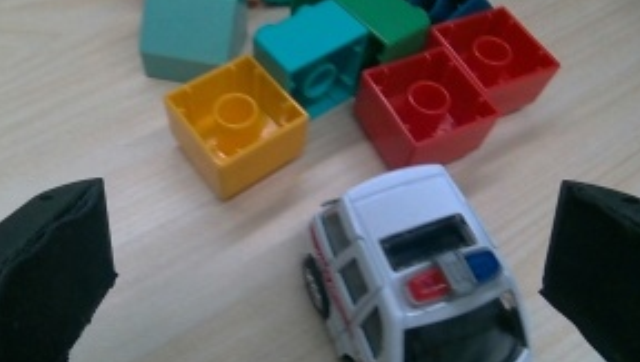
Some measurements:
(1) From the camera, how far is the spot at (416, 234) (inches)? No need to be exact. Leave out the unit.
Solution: 4
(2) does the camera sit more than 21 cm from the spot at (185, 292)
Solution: Nope
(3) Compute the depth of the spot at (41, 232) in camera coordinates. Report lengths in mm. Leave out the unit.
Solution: 68
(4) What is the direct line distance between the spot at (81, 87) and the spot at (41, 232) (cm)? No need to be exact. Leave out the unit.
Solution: 12
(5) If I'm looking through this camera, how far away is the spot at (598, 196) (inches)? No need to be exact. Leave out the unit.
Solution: 3
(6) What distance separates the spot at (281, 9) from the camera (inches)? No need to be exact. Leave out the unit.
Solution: 8
